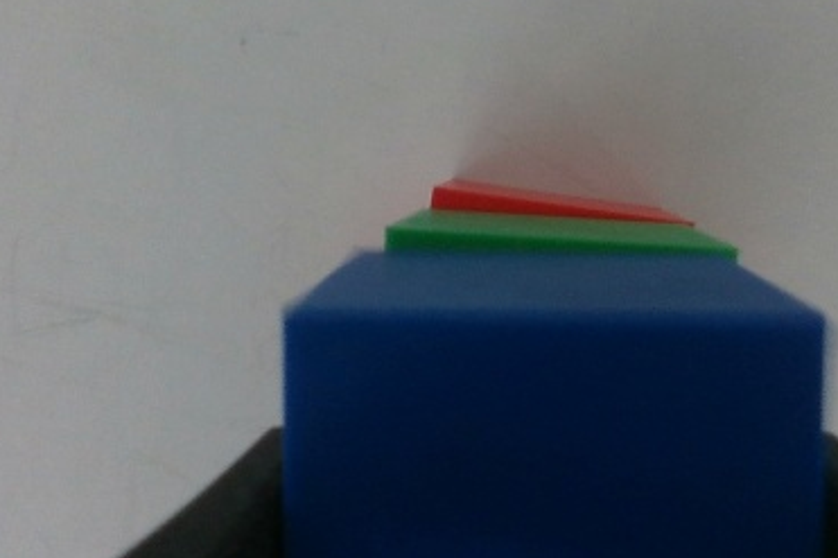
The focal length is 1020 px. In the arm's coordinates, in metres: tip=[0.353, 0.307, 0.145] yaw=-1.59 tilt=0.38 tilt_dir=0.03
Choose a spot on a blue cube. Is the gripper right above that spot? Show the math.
Blue cube: pixel (556, 437)
Where the gripper would land: (538, 513)
Offset right in the image ≈ 0.002 m
Offset up in the image ≈ 0.012 m
Image right, in the arm's axes = (cos(yaw), sin(yaw)) = (cos(-1.59), sin(-1.59)) = (-0.019, -1.000)
Image up, in the arm's axes = (-sin(yaw), cos(yaw)) = (1.000, -0.019)
Move = offset right · image right + offset up · image up = 0.002 · (-0.019, -1.000) + 0.012 · (1.000, -0.019) = (0.012, -0.002) m
New position = tip + move = (0.353, 0.307) + (0.012, -0.002) = (0.365, 0.305) m
Length of the move = √(0.012² + (-0.002)²) = 0.012 m
Lined up (within 0.02 m)? 0.012 < 0.02, so yes
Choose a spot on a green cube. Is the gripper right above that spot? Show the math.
Green cube: pixel (559, 238)
Where the gripper would land: (538, 513)
Offset right in the image ≈ 0.005 m
Offset up in the image ≈ 0.033 m
Image right, in the arm's axes = (cos(yaw), sin(yaw)) = (cos(-1.59), sin(-1.59)) = (-0.019, -1.000)
Image up, in the arm's axes = (-sin(yaw), cos(yaw)) = (1.000, -0.019)
Move = offset right · image right + offset up · image up = 0.005 · (-0.019, -1.000) + 0.033 · (1.000, -0.019) = (0.033, -0.006) m
New position = tip + move = (0.353, 0.307) + (0.033, -0.006) = (0.386, 0.301) m
Length of the move = √(0.033² + (-0.006)²) = 0.034 m
Lined up (within 0.02 m)? 0.034 ≥ 0.02, so no
